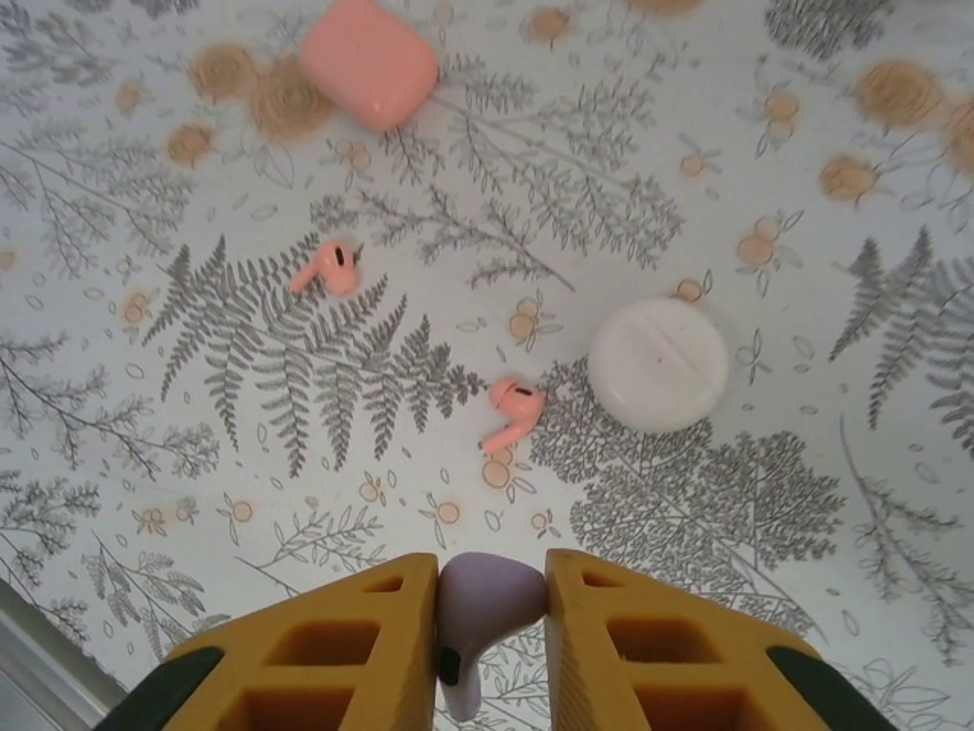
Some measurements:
[request] If the round white case near (x=659, y=361) were picked up and set down at the closed pink case near (x=369, y=61), which way would it have moved across the image: left or right?
[reply] Left
[request] For reaching the round white case near (x=659, y=361), does the closed pink case near (x=369, y=61) go up or down in the picture?
[reply] Down
[request] Based on the image, is the round white case near (x=659, y=361) less than 2 centimetres across? Answer yes or no.
[reply] No
